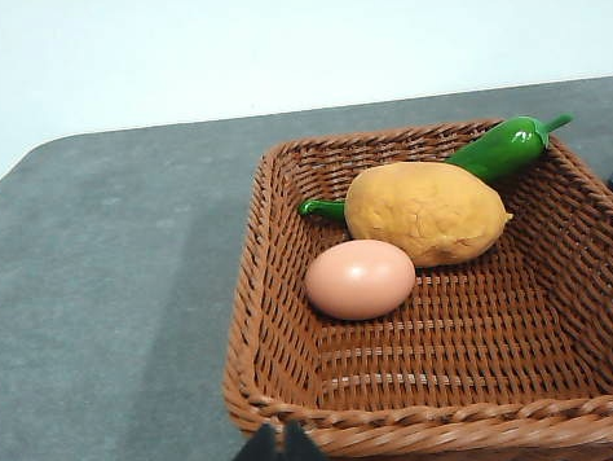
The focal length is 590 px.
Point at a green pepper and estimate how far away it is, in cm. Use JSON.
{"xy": [503, 145], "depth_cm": 37.1}
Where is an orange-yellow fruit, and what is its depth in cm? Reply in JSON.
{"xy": [426, 211], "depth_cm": 32.8}
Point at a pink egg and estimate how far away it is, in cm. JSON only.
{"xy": [361, 279], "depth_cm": 30.4}
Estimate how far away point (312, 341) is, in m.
0.311
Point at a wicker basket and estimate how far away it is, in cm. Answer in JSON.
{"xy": [426, 434], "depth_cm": 19.2}
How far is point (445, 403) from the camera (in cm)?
27.3
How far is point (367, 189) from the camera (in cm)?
34.9
